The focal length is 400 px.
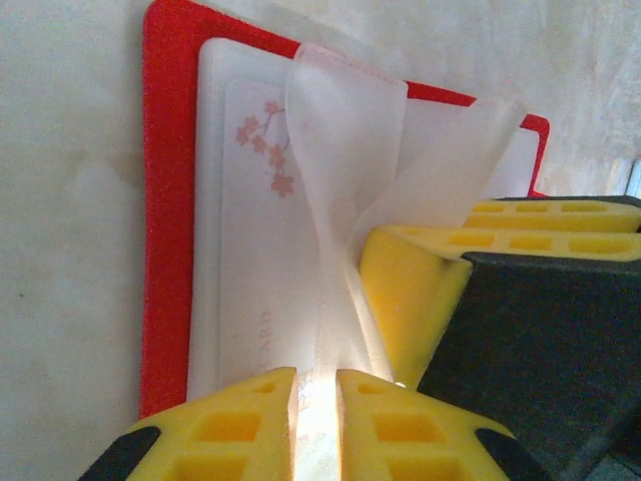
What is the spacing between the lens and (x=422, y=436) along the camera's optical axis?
7.1cm

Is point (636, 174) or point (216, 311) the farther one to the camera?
point (636, 174)

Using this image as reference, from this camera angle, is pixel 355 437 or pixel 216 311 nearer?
pixel 355 437

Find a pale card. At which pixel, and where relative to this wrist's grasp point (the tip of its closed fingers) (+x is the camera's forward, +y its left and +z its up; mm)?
[251, 252], offset (-2, 15, 32)

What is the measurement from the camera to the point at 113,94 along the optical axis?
0.070m

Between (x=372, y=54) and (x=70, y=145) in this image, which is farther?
(x=372, y=54)

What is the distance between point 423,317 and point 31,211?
7.4 centimetres

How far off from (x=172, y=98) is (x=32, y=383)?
0.058 m

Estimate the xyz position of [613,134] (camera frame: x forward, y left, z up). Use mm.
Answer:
(290, -223, 81)

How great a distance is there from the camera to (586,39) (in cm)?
21.7

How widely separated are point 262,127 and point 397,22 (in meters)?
0.060

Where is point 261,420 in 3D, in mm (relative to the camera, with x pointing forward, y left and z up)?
(68, 9, -30)

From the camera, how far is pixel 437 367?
81 mm

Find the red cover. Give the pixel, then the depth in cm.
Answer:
(165, 200), 7.8 cm

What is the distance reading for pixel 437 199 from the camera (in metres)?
0.118

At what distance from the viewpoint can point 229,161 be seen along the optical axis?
8.3 centimetres

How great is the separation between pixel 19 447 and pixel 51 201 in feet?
0.148

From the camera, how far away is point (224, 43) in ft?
0.257

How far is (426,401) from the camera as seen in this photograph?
7.3 centimetres
